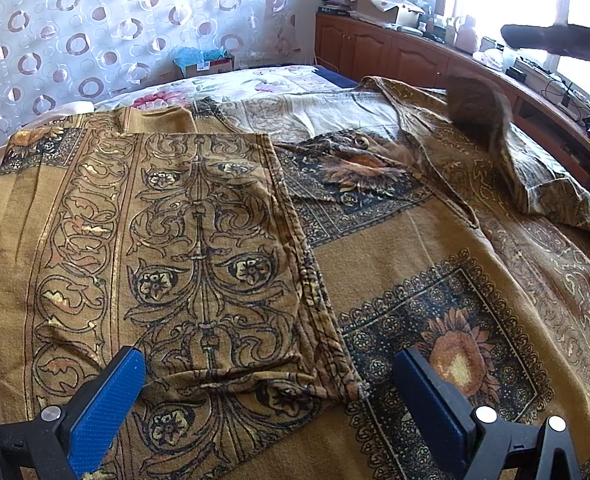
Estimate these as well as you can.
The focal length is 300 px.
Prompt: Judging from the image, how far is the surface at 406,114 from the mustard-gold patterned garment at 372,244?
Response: About 18.5 cm

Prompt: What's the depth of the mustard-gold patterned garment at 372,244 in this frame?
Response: About 14.7 cm

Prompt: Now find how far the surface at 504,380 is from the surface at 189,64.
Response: About 177.0 cm

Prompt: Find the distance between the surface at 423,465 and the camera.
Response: About 7.9 cm

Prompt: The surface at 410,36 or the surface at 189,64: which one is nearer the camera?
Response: The surface at 410,36

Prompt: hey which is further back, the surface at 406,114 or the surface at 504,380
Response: The surface at 406,114

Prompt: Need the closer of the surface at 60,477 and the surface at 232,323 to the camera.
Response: The surface at 60,477

